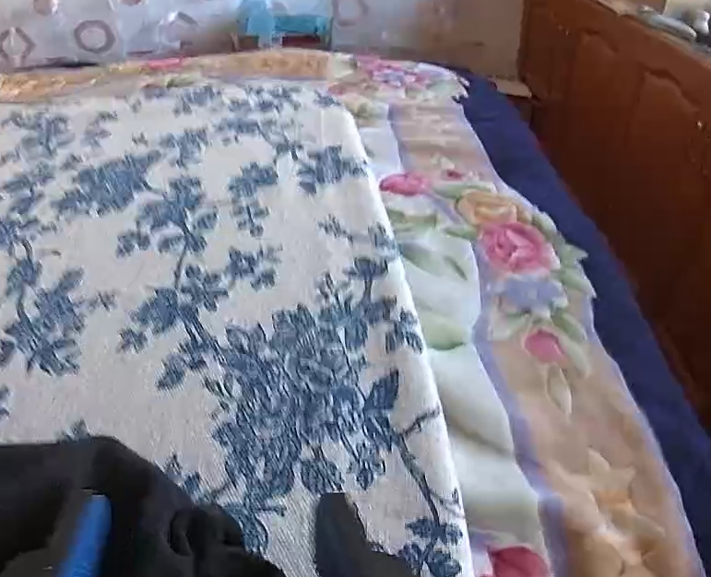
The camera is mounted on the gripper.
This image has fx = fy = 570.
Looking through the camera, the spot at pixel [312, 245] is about 241 millimeters away.
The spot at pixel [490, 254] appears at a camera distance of 692 millimeters.
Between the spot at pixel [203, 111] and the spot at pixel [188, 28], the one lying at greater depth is the spot at pixel [188, 28].
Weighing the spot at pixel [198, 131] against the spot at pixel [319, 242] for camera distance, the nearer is the spot at pixel [319, 242].
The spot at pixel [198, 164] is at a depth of 290 millimeters.
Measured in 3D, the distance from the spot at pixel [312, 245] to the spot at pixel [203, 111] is 161 millimeters.
